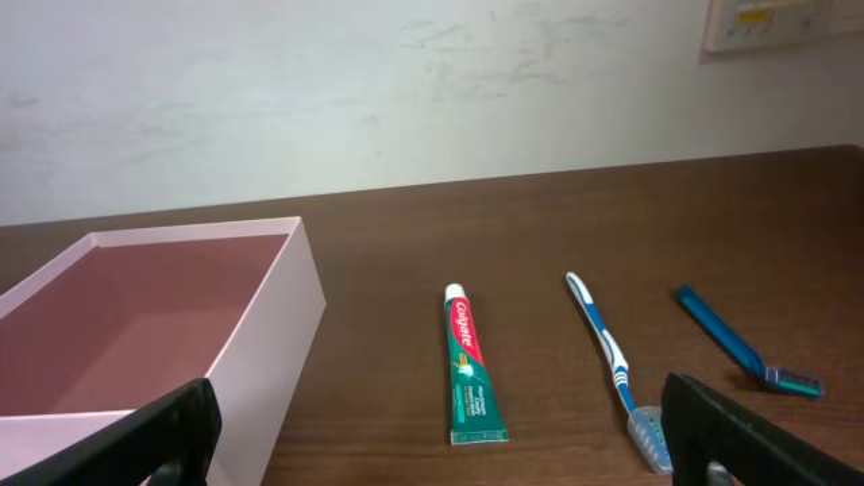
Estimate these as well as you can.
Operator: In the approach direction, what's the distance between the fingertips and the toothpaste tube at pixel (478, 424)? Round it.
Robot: Roughly 13 cm.
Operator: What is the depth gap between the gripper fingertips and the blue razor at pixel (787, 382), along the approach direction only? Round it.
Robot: Roughly 14 cm.
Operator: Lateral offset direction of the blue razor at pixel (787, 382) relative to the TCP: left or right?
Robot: Right.
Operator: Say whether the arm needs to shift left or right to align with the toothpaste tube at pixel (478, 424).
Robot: Right.
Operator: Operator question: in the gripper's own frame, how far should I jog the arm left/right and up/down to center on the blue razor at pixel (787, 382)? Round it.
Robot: 22 cm right, then 12 cm down.
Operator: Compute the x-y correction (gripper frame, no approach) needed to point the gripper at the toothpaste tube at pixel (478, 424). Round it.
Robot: 3 cm right, then 14 cm down.
